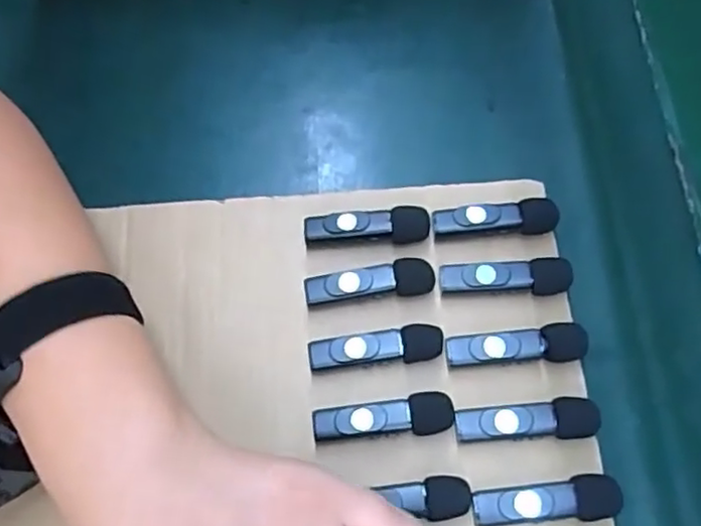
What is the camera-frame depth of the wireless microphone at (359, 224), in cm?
34.7
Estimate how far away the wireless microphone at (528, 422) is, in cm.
30.8
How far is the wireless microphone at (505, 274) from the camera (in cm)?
33.5
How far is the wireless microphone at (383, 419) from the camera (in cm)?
31.1
